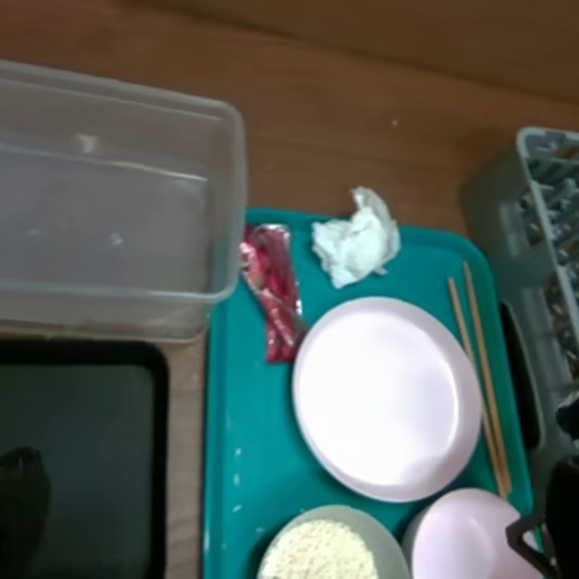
1. Need to align with the bowl @ (454, 539): what's my horizontal and vertical correction?
Options: 13.4 cm to the right; 32.0 cm down | 13.4 cm to the left; 32.0 cm down | 13.4 cm to the left; 32.0 cm up | 13.4 cm to the right; 32.0 cm up
13.4 cm to the right; 32.0 cm down
2. Work out how far the gripper fingertips are from the crinkled red wrapper.
Options: 40.1 cm | 114.6 cm | 67.8 cm
40.1 cm
3. Is the bowl @ (454, 539) beyond where the jaws end up after a 13 cm advance along their pointing direction?
Options: No | Yes
Yes
